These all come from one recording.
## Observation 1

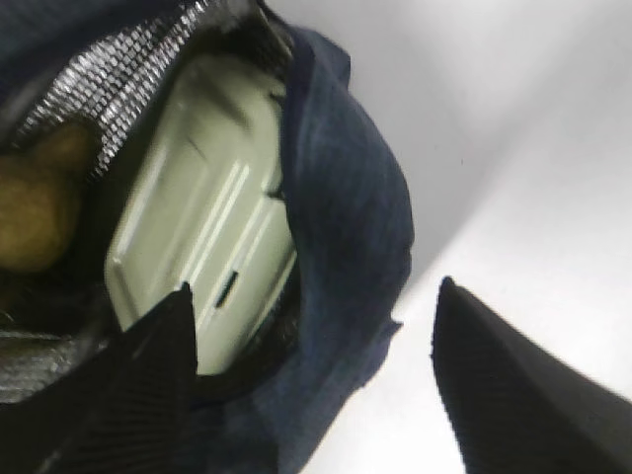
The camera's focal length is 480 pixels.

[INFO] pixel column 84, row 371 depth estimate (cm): 8.1
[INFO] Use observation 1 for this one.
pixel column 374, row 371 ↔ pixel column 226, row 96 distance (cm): 17.8
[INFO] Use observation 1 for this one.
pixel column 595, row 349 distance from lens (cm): 25.4
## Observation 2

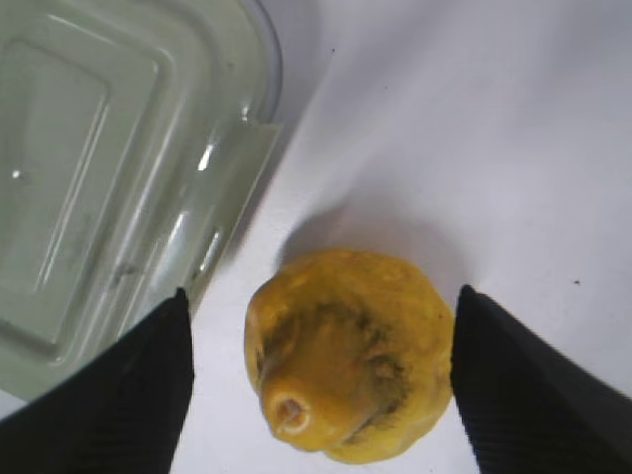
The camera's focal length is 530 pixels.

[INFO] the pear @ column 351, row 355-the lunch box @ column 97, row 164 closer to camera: pear
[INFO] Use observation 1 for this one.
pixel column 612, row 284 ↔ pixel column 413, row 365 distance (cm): 11.3
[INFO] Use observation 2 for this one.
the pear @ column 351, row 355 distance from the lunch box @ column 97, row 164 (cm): 12.7
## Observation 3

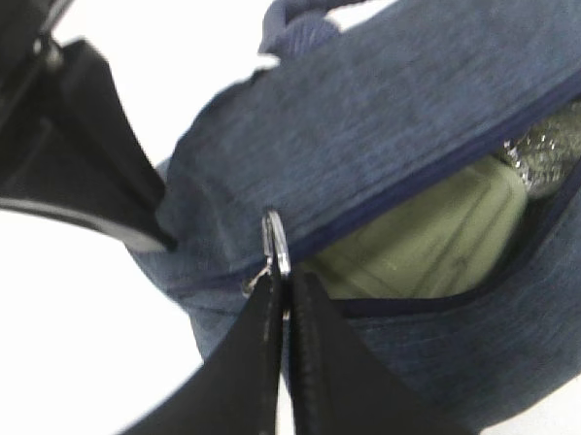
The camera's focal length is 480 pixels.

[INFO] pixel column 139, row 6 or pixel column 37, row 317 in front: pixel column 37, row 317
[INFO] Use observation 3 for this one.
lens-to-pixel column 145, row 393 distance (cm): 30.5
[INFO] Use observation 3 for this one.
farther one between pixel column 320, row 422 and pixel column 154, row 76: pixel column 154, row 76
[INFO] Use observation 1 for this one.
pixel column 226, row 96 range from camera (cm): 18.9
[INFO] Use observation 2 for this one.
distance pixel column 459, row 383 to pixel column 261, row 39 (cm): 13.7
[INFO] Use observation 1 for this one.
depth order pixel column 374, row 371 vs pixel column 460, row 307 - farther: pixel column 374, row 371
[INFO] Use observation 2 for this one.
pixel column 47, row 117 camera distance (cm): 20.9
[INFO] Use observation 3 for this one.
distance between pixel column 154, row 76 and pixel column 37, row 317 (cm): 21.3
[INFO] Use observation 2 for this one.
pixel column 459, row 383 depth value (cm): 11.7
